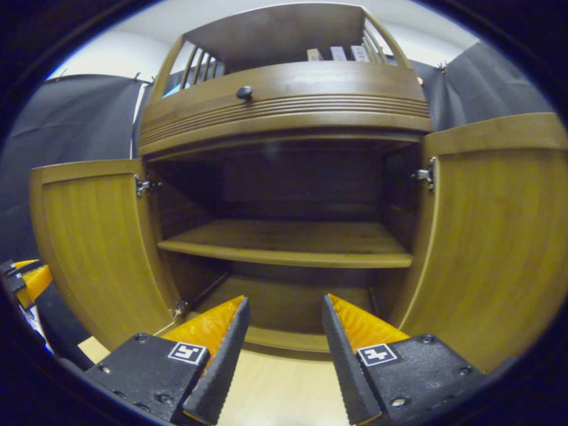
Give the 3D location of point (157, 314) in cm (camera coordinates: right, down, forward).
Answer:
(-33.5, 29.7, 38.4)

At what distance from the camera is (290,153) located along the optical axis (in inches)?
22.41

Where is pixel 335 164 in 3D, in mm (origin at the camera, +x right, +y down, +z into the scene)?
(147, -158, 543)

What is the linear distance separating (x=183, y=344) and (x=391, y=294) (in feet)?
1.420

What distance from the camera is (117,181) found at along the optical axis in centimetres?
28.7

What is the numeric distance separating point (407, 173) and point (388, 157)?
0.494ft

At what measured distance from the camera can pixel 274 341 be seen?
398mm

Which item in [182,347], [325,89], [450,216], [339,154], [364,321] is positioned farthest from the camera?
[339,154]

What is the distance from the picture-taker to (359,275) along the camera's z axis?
636 mm

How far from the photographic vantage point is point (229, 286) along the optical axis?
2.215 ft

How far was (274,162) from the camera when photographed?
1.926 ft

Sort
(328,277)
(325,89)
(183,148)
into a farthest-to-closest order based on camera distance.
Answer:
1. (328,277)
2. (183,148)
3. (325,89)

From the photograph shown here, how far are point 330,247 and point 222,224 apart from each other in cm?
33.7

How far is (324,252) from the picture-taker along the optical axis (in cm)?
33.6

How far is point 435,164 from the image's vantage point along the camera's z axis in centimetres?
20.3

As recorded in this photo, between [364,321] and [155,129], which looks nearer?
[364,321]

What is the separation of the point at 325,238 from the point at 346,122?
0.269 m

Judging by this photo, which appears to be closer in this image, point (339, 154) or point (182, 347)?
point (182, 347)

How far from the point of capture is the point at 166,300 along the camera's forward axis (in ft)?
1.372

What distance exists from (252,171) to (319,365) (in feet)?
2.232

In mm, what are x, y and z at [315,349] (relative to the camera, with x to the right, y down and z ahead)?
(73, 368, 368)

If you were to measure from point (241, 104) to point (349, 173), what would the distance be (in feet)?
1.236

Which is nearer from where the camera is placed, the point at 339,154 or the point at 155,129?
the point at 155,129
